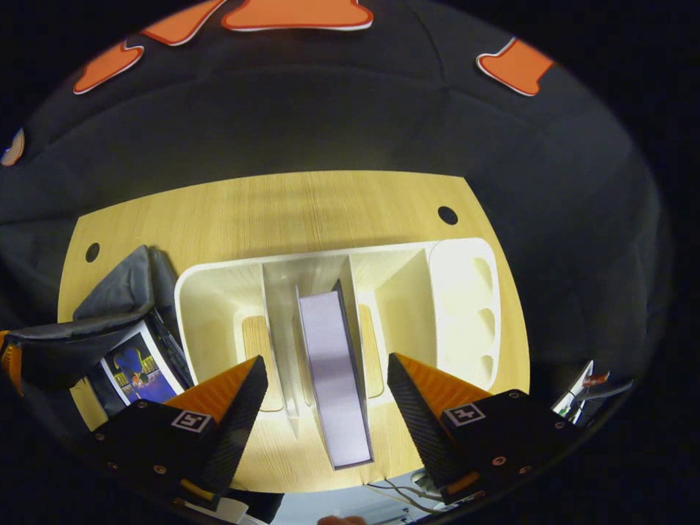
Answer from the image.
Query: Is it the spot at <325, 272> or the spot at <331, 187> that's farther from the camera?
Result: the spot at <331, 187>
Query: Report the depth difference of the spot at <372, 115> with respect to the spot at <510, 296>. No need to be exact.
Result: -13 centimetres
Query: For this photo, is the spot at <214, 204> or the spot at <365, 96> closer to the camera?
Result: the spot at <365, 96>
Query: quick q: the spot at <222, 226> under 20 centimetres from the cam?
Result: no
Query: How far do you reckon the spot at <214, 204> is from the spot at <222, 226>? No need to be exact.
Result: 7 centimetres
